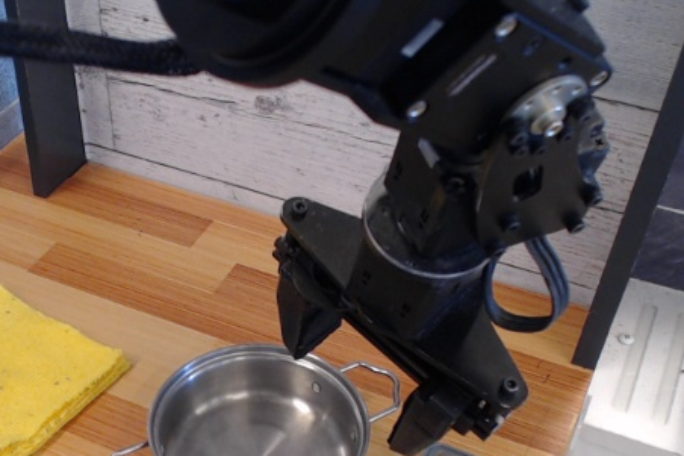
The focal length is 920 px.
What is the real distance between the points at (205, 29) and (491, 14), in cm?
5.6
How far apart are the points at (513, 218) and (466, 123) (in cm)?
5.0
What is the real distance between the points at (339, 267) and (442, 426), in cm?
6.3
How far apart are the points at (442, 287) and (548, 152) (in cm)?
6.5
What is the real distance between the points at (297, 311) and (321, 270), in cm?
1.9
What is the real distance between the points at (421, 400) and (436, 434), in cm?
1.5
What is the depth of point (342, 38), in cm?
14.0
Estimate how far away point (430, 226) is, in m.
0.242
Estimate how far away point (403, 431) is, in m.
0.329
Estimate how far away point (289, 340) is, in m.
0.352
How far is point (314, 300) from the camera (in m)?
0.323
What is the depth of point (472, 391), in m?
0.299
